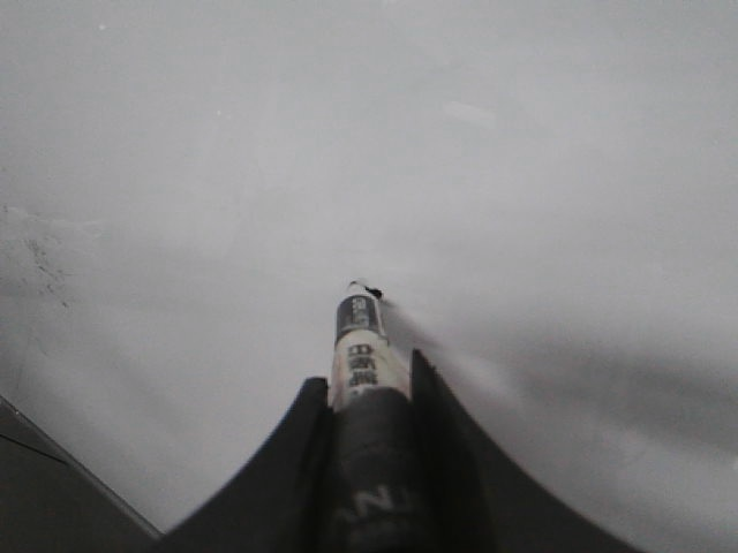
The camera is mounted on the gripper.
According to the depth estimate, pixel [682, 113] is 5 inches from the camera.
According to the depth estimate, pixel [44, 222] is 15 inches from the camera.
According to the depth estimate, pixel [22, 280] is 18 inches from the camera.
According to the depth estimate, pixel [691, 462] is 6 inches from the camera.
